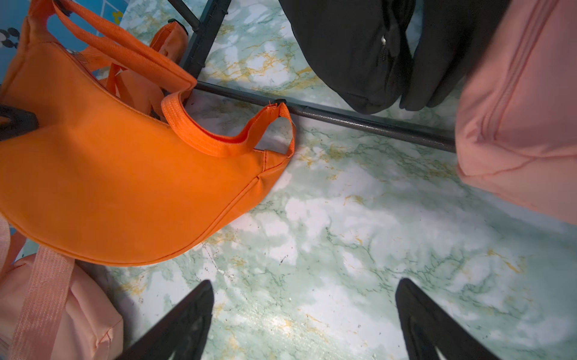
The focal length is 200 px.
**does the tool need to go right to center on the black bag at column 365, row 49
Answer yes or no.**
Yes.

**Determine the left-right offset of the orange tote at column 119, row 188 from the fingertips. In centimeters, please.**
17.3cm left.

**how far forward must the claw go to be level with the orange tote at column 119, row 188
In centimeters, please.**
10.1cm.

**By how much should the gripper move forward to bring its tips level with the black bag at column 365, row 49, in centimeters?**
11.1cm.

